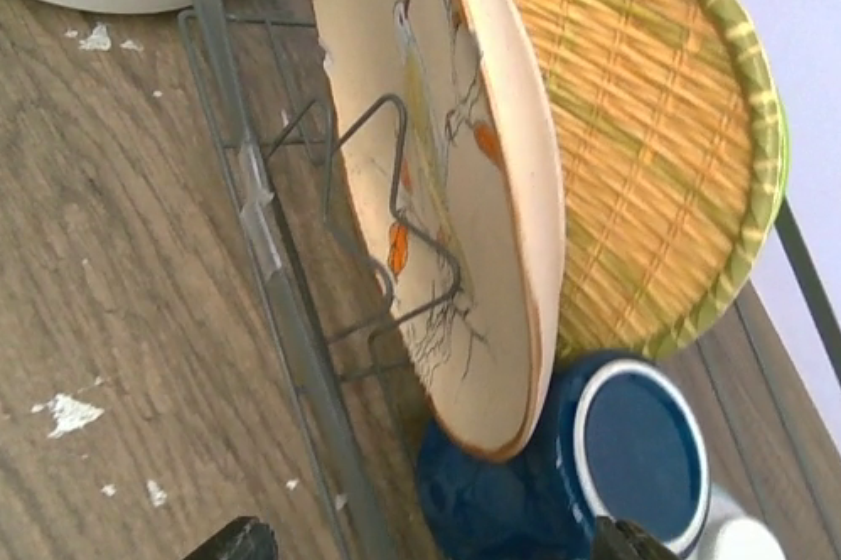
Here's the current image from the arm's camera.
**Question:** If the photo were mistakenly rotated 180 degrees and then flipped left-to-right, which side of centre would the dark blue mug be on, left or right?
**Answer:** right

**Question:** If the two vertical halves of the frame changed places, would the part of the tan woven-look plate near <654, 66> be found to the right of the centre line?
**Answer:** no

